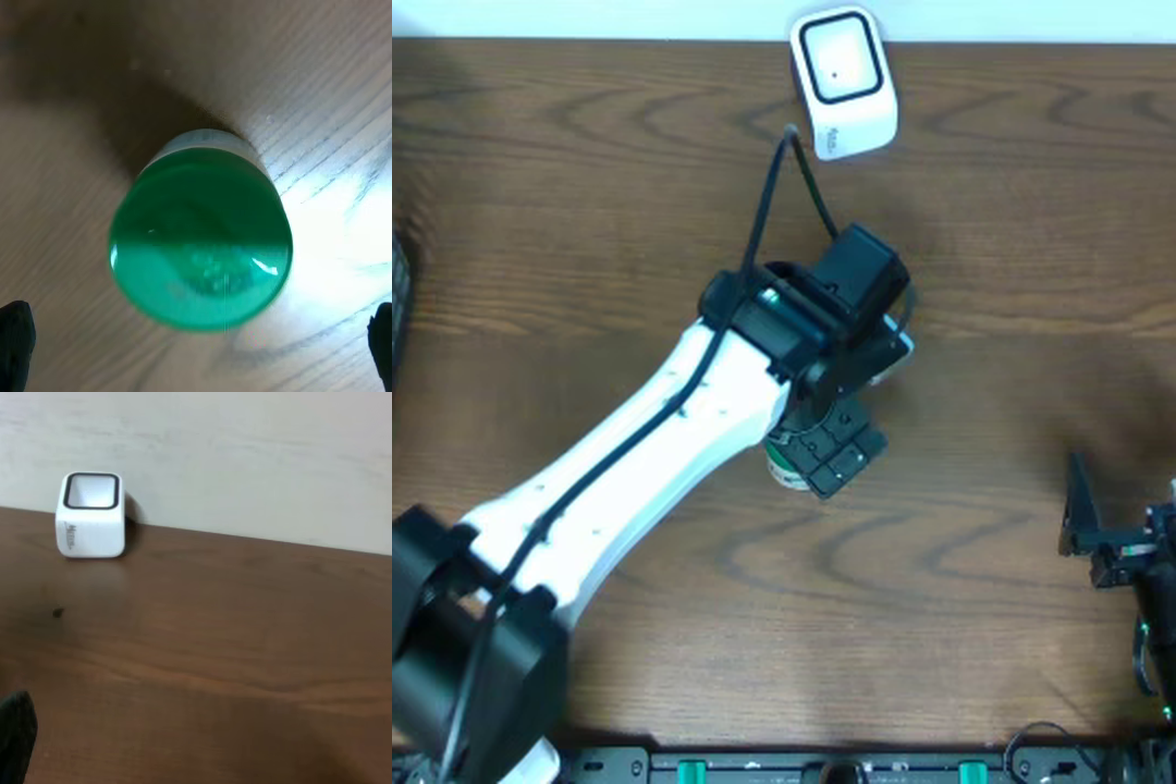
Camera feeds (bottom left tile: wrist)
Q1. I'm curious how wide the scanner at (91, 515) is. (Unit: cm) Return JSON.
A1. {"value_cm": 8.6}

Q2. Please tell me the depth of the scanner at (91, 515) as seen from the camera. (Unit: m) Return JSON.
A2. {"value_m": 0.471}

